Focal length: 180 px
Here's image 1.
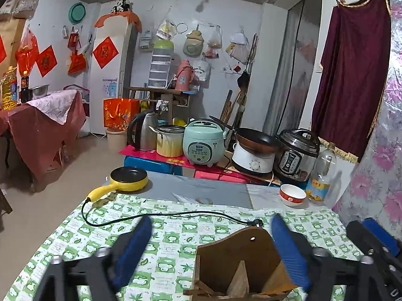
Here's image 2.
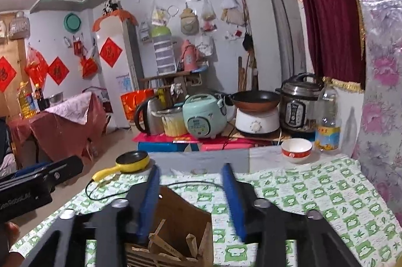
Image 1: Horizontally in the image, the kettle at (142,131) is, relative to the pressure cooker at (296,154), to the left.
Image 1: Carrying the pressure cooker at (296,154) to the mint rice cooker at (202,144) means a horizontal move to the left in the frame.
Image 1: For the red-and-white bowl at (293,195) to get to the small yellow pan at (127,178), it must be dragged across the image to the left.
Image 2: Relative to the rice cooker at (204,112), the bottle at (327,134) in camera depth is closer.
